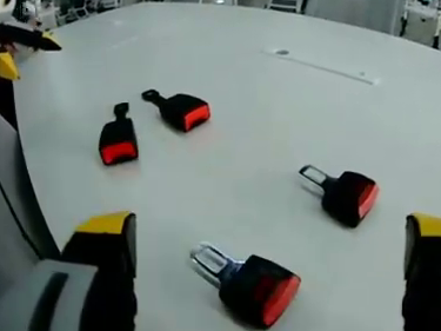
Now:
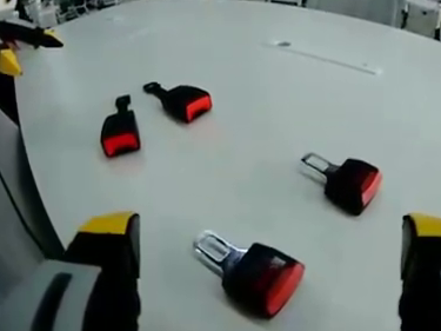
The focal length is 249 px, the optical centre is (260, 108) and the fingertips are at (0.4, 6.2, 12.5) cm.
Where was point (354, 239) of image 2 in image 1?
[351, 251]
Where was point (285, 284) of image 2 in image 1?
[281, 296]
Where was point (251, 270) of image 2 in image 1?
[247, 281]
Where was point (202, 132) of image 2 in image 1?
[200, 141]
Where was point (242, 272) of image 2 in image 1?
[239, 283]
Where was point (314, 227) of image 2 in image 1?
[311, 240]
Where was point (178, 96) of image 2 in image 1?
[176, 104]
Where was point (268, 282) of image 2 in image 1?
[265, 293]
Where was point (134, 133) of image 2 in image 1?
[132, 142]
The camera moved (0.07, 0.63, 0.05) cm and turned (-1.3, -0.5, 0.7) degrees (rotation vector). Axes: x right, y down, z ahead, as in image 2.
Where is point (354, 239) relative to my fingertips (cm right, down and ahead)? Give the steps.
In image 1: (351, 251)
Lens distortion: too large to triangulate
Estimated depth: about 19.0 cm
Right of the camera: about 8.4 cm
Down from the camera: about 11.8 cm
From the fingertips = (right, down, depth) - fingertips = (8.4, 11.8, 19.0) - (0.4, 6.2, 12.5) = (8.0, 5.6, 6.5) cm
Is that point where the fingertips would close? no
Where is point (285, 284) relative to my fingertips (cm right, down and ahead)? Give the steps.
In image 1: (281, 296)
Lens distortion: too large to triangulate
Estimated depth: about 13.4 cm
Right of the camera: about 1.6 cm
Down from the camera: about 11.6 cm
From the fingertips = (right, down, depth) - fingertips = (1.6, 11.6, 13.4) - (0.4, 6.2, 12.5) = (1.2, 5.4, 0.9) cm
Is that point where the fingertips would close? no
